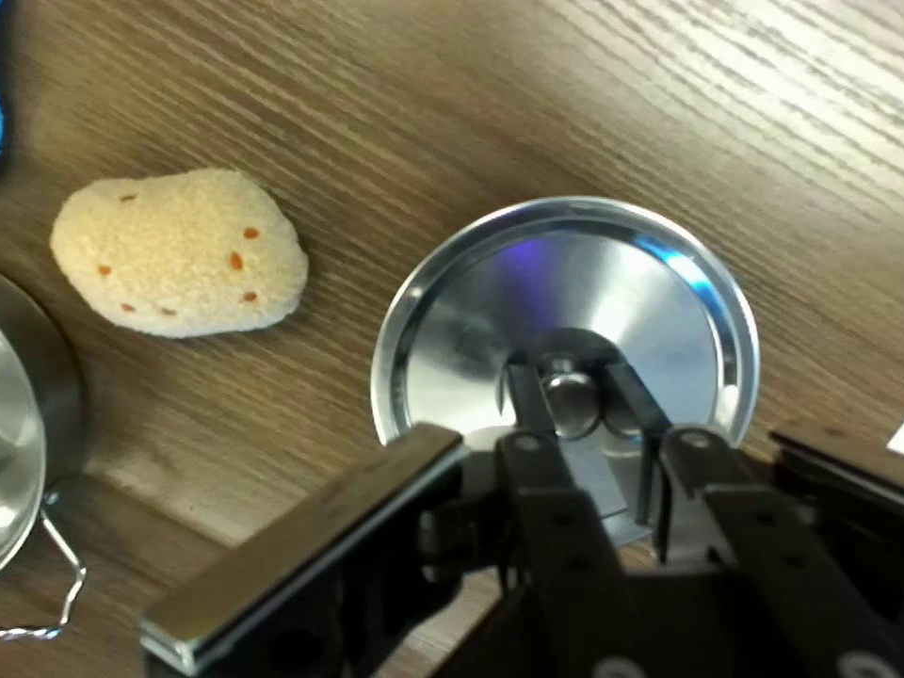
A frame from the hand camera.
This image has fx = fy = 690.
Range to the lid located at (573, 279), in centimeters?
18.2

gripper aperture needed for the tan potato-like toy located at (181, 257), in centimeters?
4.0

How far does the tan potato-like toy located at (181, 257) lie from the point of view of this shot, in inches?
6.3

